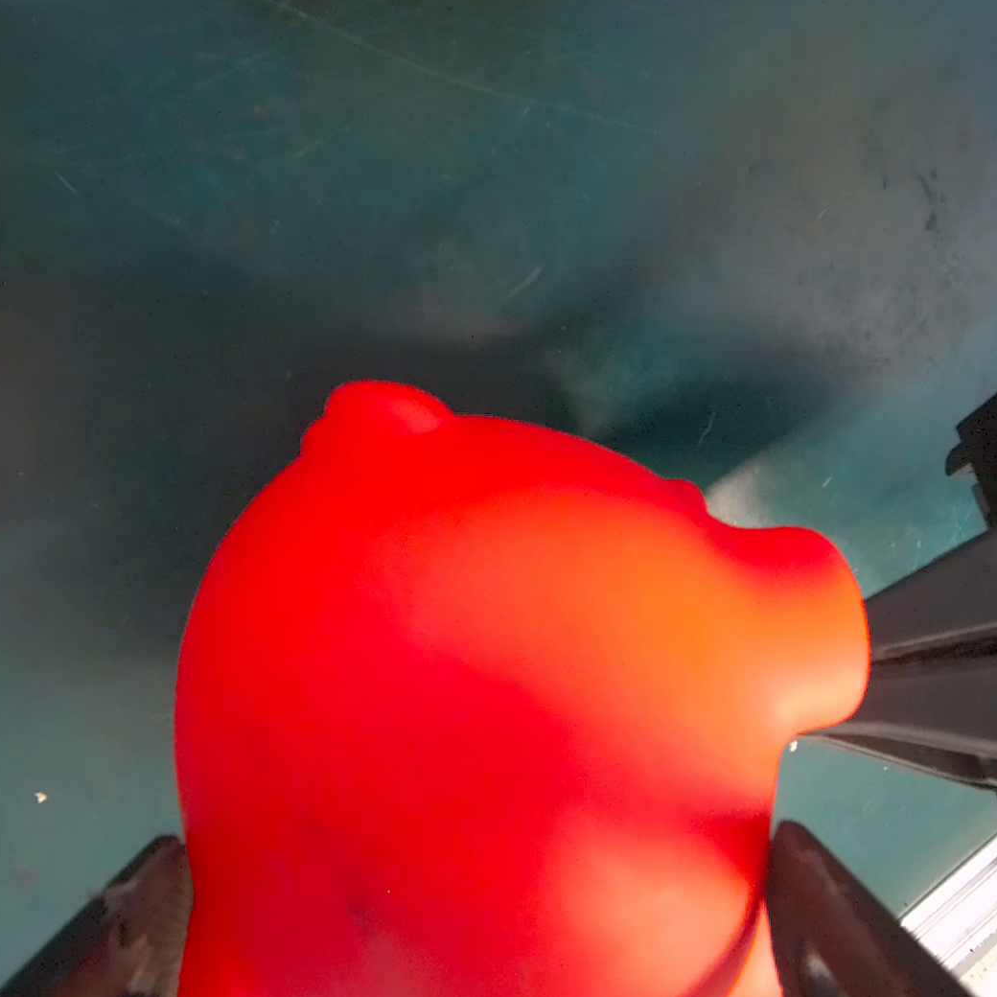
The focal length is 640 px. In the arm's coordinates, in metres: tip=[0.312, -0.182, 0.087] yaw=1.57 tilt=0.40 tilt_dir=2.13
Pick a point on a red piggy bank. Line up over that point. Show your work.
Red piggy bank: pixel (506, 673)
Spot straight below the gripper: (475, 813)
Gap right in the picture ~ 0.001 m
Gap up in the picture ~ 0.026 m
Picture right, in the arm's axes = (cos(yaw), sin(yaw)) = (cos(1.57), sin(1.57)) = (0.001, 1.000)
Picture up, in the arm's axes = (-sin(yaw), cos(yaw)) = (-1.000, 0.001)
Move = gap right * picture right + gap up * picture up = 0.001 * (0.001, 1.000) + 0.026 * (-1.000, 0.001) = (-0.026, 0.001) m
Goal = tip + move = (0.312, -0.182) + (-0.026, 0.001) = (0.286, -0.181) m
Length of the move = sqrt((-0.026)**2 + 0.001**2) = 0.026 m
Lined up to begin with (within 0.02 m)? 0.026 >= 0.02, so no
